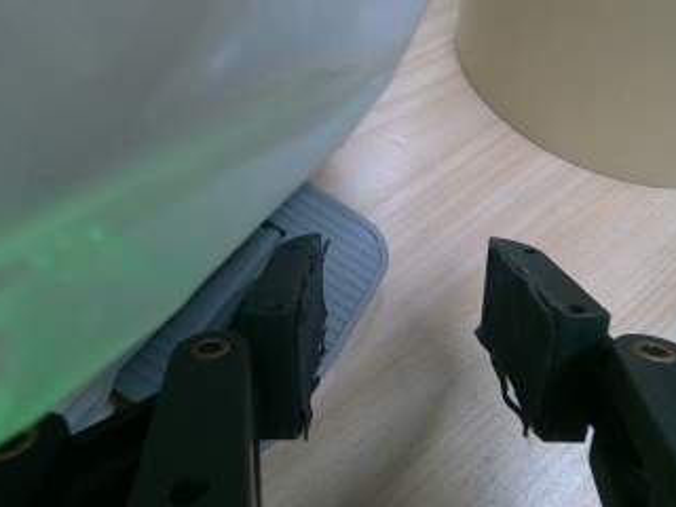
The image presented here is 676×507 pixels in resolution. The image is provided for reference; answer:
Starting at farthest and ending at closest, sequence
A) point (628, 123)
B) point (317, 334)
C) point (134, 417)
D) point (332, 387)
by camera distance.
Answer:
point (628, 123) → point (332, 387) → point (317, 334) → point (134, 417)

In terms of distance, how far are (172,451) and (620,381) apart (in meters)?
0.057

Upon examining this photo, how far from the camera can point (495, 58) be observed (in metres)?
0.154

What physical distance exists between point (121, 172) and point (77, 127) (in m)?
0.015

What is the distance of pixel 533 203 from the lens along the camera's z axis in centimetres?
14.5

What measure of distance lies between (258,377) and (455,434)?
58 mm

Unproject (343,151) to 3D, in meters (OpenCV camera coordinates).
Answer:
(0.002, -0.033, 0.149)

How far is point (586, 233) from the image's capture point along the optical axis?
14.0 centimetres

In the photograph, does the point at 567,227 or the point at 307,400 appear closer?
the point at 307,400

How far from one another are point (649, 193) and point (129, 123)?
0.166 meters

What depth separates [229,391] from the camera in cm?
6.0

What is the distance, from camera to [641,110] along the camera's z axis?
0.422 feet

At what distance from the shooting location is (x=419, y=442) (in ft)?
0.348

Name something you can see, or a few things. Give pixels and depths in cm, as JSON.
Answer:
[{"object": "ribbed grey pedal", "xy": [343, 254], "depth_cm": 12.7}]

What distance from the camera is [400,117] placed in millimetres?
160

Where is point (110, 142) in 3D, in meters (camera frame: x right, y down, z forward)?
(-0.061, -0.030, 0.127)

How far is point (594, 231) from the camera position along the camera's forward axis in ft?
0.461

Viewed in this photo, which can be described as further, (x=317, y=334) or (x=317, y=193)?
(x=317, y=193)
